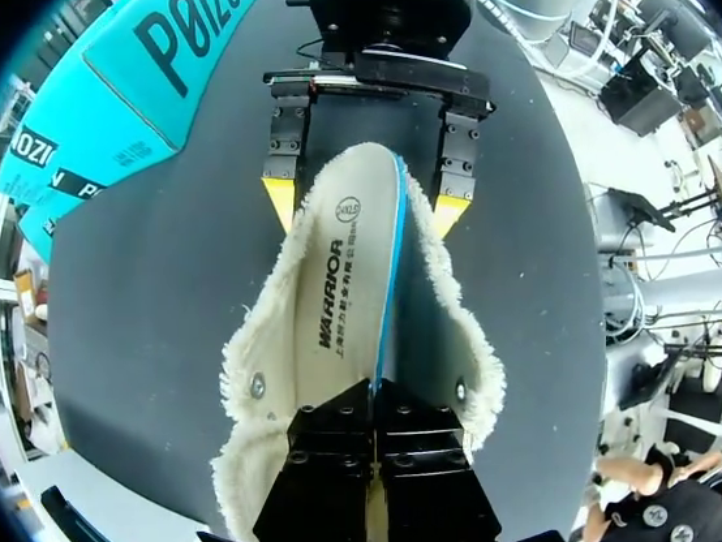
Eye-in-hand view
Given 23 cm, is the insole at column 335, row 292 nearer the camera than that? yes
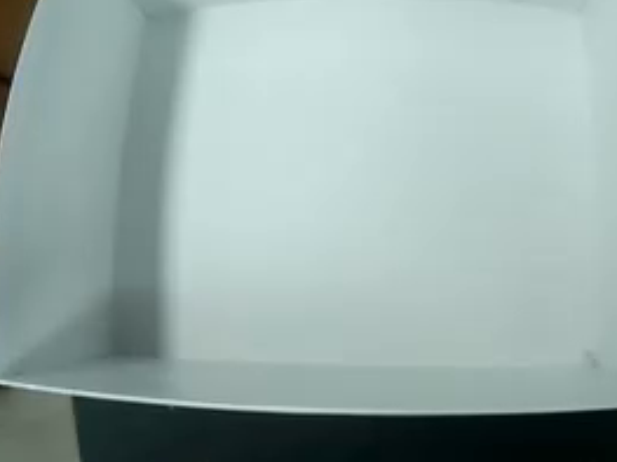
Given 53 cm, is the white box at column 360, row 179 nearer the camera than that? yes
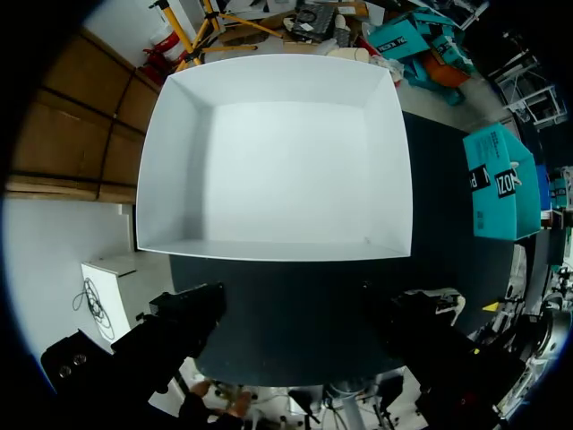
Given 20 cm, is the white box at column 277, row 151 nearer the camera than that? no
